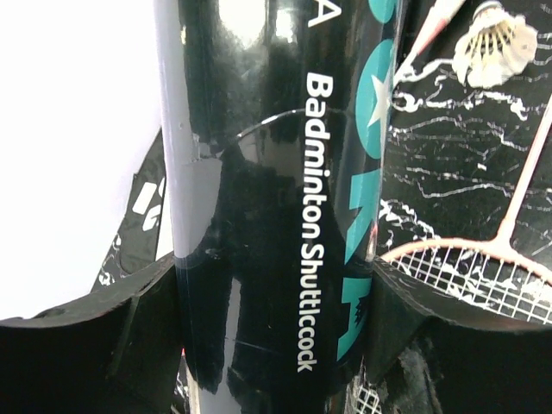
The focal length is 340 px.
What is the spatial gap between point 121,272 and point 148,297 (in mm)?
600

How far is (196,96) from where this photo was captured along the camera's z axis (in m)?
0.079

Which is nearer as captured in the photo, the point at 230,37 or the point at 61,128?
the point at 230,37

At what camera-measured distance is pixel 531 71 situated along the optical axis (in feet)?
1.007

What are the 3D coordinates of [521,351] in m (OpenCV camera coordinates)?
(0.035, 0.020, 0.047)

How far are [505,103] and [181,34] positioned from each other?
33.9 centimetres

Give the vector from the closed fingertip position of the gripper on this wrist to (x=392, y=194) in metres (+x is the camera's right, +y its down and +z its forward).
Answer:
(0.123, -0.036, 0.202)

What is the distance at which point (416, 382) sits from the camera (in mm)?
81

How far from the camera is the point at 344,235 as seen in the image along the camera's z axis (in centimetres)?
9.0

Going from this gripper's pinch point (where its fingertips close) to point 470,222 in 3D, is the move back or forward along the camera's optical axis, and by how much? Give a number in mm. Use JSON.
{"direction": "forward", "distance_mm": 148}

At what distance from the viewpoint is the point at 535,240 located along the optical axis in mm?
265

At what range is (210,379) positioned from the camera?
0.349ft

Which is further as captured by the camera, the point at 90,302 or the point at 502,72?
the point at 502,72

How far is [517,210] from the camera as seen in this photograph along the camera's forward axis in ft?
0.899

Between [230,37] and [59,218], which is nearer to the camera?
[230,37]

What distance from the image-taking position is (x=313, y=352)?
9.8 centimetres

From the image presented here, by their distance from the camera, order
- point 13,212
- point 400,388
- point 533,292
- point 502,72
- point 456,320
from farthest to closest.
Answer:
1. point 13,212
2. point 502,72
3. point 533,292
4. point 400,388
5. point 456,320

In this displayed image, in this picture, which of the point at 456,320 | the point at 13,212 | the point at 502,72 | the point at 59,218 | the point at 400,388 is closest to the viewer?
the point at 456,320

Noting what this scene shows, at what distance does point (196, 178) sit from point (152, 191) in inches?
23.20

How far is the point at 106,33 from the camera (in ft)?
1.948

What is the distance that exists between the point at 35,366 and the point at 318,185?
0.065m

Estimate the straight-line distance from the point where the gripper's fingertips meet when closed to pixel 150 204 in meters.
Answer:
0.526

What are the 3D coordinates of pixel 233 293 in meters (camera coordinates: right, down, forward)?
(-0.012, 0.023, 0.091)

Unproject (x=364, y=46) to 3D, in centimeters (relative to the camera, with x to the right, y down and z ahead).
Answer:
(2.0, -3.7, 7.5)

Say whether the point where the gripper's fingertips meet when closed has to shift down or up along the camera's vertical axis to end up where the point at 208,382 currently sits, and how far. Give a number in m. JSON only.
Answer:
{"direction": "down", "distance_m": 0.036}

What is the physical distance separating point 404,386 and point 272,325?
3.8cm

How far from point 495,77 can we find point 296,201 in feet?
1.119
